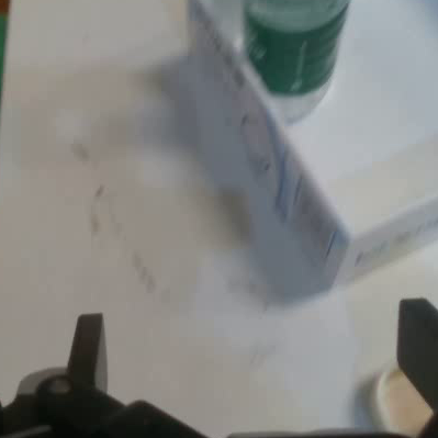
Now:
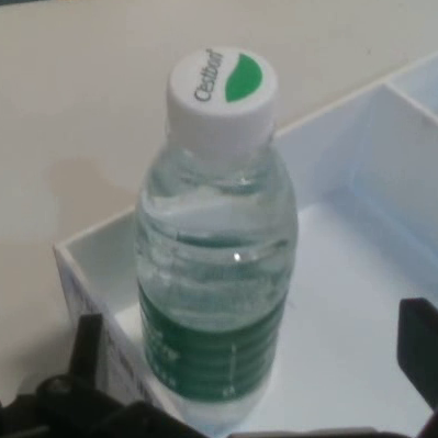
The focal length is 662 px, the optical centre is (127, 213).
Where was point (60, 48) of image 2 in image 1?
out of view
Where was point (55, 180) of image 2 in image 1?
out of view
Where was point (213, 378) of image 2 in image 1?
[287, 72]
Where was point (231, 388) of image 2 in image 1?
[297, 83]
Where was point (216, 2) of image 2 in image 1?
out of view
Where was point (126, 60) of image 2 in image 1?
out of view
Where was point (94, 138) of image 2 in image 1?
out of view
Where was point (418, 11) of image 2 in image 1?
out of view
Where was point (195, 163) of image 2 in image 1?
out of view
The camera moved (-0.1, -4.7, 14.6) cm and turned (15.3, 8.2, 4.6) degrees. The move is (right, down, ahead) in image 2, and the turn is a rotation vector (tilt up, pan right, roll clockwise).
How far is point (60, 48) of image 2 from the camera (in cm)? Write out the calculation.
Match in image 1: out of view, so can't triangulate
Depth ≈ 51.6 cm
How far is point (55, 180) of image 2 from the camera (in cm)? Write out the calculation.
Match in image 1: out of view, so can't triangulate
Depth ≈ 42.8 cm
